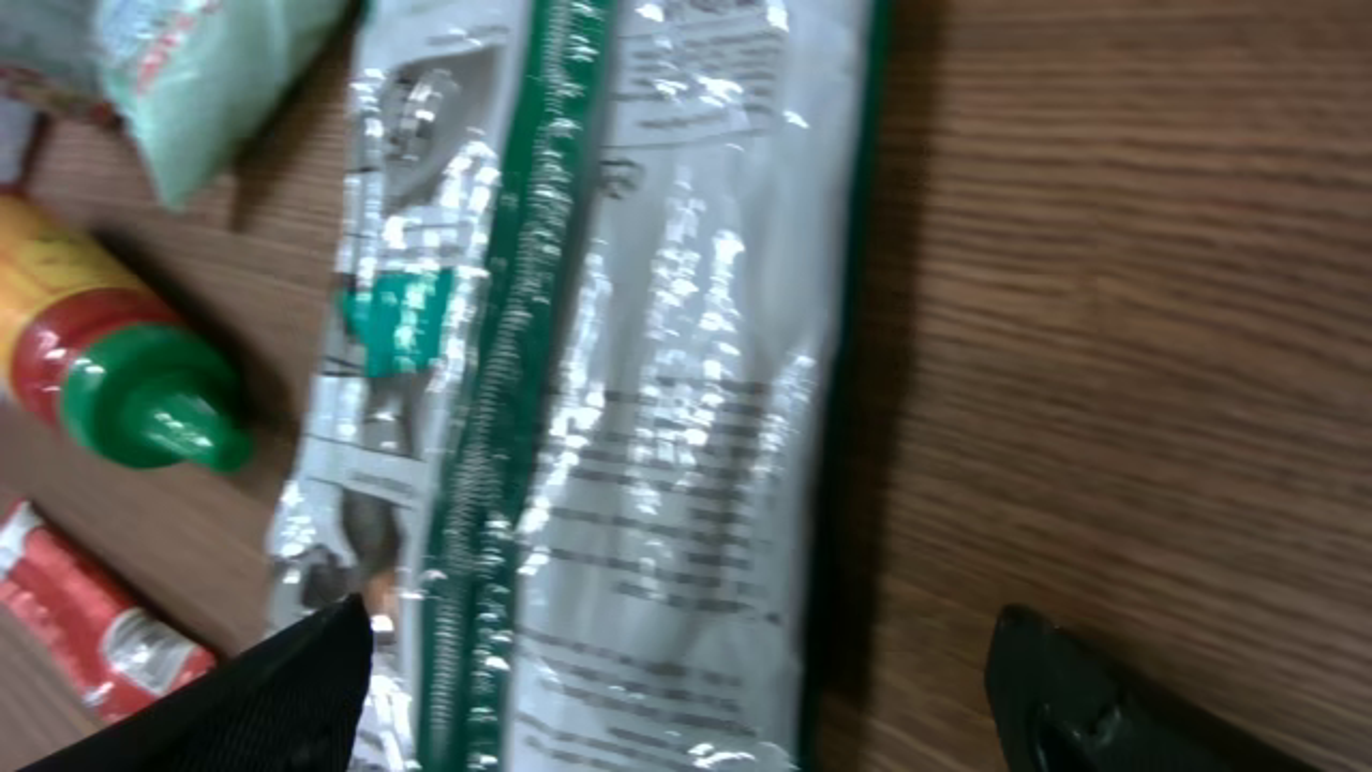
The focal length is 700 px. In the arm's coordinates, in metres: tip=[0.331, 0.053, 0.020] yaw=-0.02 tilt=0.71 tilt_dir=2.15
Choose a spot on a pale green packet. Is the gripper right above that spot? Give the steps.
Pale green packet: at (202, 56)
Spot straight below the gripper: (720, 621)
Error right in the picture ≈ -0.153 m
Error up in the picture ≈ 0.137 m
Picture right, in the arm's axes = (cos(yaw), sin(yaw)) = (cos(-0.02), sin(-0.02)) = (1.000, -0.020)
Picture up, in the arm's axes = (-sin(yaw), cos(yaw)) = (0.020, 1.000)
Move = error right × picture right + error up × picture up = -0.153 × (1.000, -0.020) + 0.137 × (0.020, 1.000) = (-0.150, 0.140) m
New position = tip + move = (0.331, 0.053) + (-0.150, 0.140) = (0.181, 0.193) m
Length of the move = √((-0.150)² + 0.140²) = 0.205 m
Lined up (within 0.02 m)? 0.205 ≥ 0.02, so no
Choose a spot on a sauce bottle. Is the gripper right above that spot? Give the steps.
Sauce bottle: at (112, 372)
Spot straight below the gripper: (720, 621)
Error right in the picture ≈ -0.163 m
Error up in the picture ≈ 0.048 m
Picture right, in the arm's axes = (cos(yaw), sin(yaw)) = (cos(-0.02), sin(-0.02)) = (1.000, -0.020)
Picture up, in the arm's axes = (-sin(yaw), cos(yaw)) = (0.020, 1.000)
Move = error right × picture right + error up × picture up = -0.163 × (1.000, -0.020) + 0.048 × (0.020, 1.000) = (-0.162, 0.051) m
New position = tip + move = (0.331, 0.053) + (-0.162, 0.051) = (0.169, 0.104) m
Length of the move = √((-0.162)² + 0.051²) = 0.170 m
Lined up (within 0.02 m)? 0.170 ≥ 0.02, so no
